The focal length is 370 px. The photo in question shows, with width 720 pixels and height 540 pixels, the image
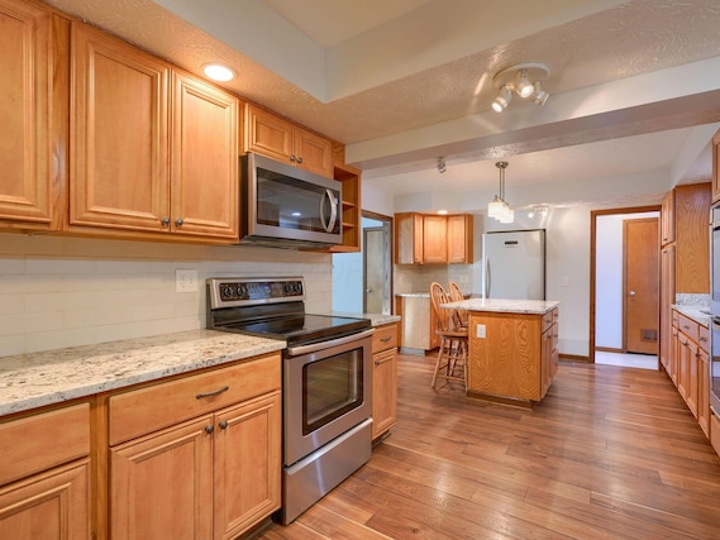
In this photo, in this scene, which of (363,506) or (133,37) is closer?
(133,37)

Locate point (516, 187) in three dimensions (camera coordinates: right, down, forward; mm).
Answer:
(2010, -1053, 4756)

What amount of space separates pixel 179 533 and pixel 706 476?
2.78 m

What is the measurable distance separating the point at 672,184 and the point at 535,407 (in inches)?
103

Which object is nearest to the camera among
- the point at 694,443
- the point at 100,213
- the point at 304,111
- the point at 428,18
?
the point at 100,213

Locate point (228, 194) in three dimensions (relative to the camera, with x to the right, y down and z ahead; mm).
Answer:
(-660, -380, 1847)

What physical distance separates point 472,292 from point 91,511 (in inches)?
205

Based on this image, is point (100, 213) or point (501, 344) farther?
point (501, 344)

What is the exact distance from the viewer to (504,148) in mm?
2456

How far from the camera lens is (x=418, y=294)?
18.2ft

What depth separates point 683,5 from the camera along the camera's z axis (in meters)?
1.25

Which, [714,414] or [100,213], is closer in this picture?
[100,213]

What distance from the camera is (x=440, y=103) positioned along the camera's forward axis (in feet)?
6.48

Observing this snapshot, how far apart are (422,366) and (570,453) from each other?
7.63ft

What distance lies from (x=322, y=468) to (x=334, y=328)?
720 mm

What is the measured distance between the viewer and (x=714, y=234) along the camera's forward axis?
2.34 meters

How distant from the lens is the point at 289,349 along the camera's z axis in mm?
1700

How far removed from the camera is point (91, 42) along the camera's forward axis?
4.44 feet

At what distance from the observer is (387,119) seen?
219 centimetres

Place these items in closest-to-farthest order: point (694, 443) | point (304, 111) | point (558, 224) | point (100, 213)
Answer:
point (100, 213) → point (304, 111) → point (694, 443) → point (558, 224)

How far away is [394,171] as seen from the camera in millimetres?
3753

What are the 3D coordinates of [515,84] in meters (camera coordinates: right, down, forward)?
(0.69, -0.82, 1.64)

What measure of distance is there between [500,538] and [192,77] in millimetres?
2500
